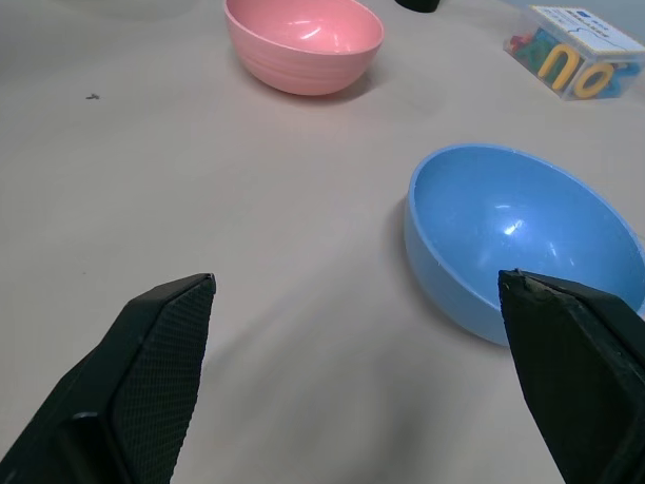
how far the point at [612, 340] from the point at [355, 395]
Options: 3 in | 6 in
6 in
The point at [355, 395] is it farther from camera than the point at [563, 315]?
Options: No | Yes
Yes
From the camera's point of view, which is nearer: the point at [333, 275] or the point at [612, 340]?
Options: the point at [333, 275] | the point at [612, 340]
the point at [612, 340]
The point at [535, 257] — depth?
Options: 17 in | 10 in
10 in
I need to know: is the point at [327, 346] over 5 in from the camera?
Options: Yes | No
Yes
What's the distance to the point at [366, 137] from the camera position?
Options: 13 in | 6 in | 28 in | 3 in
13 in
